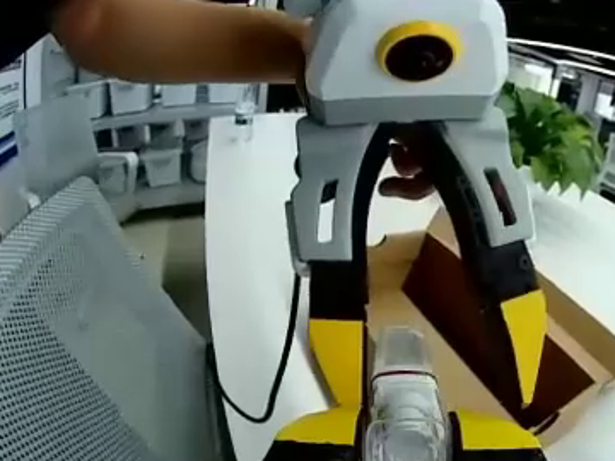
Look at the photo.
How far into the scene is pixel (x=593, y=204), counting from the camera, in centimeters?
85.9 cm
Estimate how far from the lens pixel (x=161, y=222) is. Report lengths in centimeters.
241.7 cm
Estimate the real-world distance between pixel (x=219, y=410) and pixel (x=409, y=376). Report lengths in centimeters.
26.8 cm
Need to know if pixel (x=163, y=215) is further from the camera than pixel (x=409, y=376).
yes
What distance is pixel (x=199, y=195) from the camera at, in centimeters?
256.3 cm
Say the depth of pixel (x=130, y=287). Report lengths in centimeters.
28.9 cm
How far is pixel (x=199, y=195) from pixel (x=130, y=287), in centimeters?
238.3 cm
